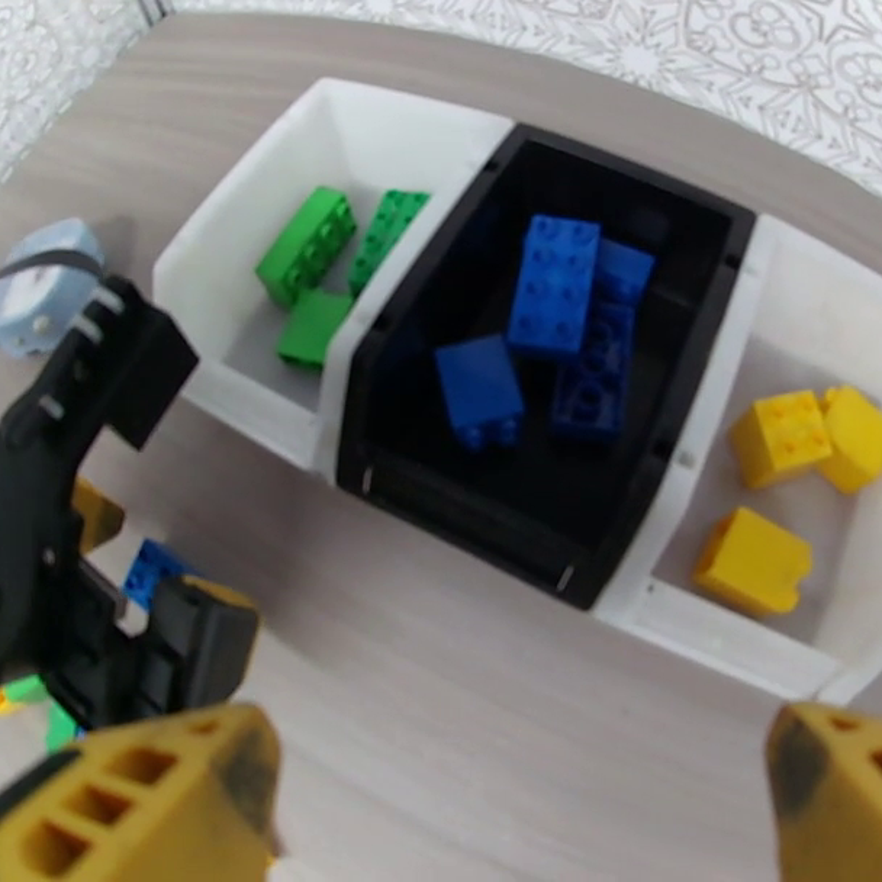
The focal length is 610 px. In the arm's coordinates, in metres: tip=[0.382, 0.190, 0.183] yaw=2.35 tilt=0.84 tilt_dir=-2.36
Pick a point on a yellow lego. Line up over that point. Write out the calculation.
Yellow lego: pixel (778, 438)
Going straight down, the gripper lands at: (539, 696)
Gap right in the picture ≈ 0.105 m
Gap up in the picture ≈ 0.103 m
Picture right, in the arm's axes = (cos(yaw), sin(yaw)) = (cos(2.35), sin(2.35)) = (-0.703, 0.711)
Picture up, in the arm's axes = (-sin(yaw), cos(yaw)) = (-0.711, -0.703)
Move = gap right × picture right + gap up × picture up = 0.105 × (-0.703, 0.711) + 0.103 × (-0.711, -0.703) = (-0.147, 0.002) m
New position = tip + move = (0.382, 0.190) + (-0.147, 0.002) = (0.235, 0.192) m
Distance to move = √((-0.147)² + 0.002²) = 0.147 m
Lined up to begin with (within 0.02 m)? 0.147 ≥ 0.02, so no
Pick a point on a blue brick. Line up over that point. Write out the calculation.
Blue brick: pixel (475, 369)
Going straight down, the gripper lands at: (539, 696)
Gap right in the picture ≈ -0.026 m
Gap up in the picture ≈ 0.138 m
Picture right, in the arm's axes = (cos(yaw), sin(yaw)) = (cos(2.35), sin(2.35)) = (-0.703, 0.711)
Picture up, in the arm's axes = (-sin(yaw), cos(yaw)) = (-0.711, -0.703)
Move = gap right × picture right + gap up × picture up = -0.026 × (-0.703, 0.711) + 0.138 × (-0.711, -0.703) = (-0.080, -0.116) m
New position = tip + move = (0.382, 0.190) + (-0.080, -0.116) = (0.302, 0.074) m
Distance to move = √((-0.080)² + (-0.116)²) = 0.141 m
Lined up to begin with (within 0.02 m)? 0.141 ≥ 0.02, so no
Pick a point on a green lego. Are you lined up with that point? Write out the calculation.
Green lego: pixel (322, 228)
Going straight down, the gripper lands at: (539, 696)
Gap right in the picture ≈ -0.112 m
Gap up in the picture ≈ 0.227 m
Picture right, in the arm's axes = (cos(yaw), sin(yaw)) = (cos(2.35), sin(2.35)) = (-0.703, 0.711)
Picture up, in the arm's axes = (-sin(yaw), cos(yaw)) = (-0.711, -0.703)
Move = gap right × picture right + gap up × picture up = -0.112 × (-0.703, 0.711) + 0.227 × (-0.711, -0.703) = (-0.083, -0.239) m
New position = tip + move = (0.382, 0.190) + (-0.083, -0.239) = (0.299, -0.049) m
Distance to move = √((-0.083)² + (-0.239)²) = 0.253 m
Lined up (within 0.02 m)? 0.253 ≥ 0.02, so no
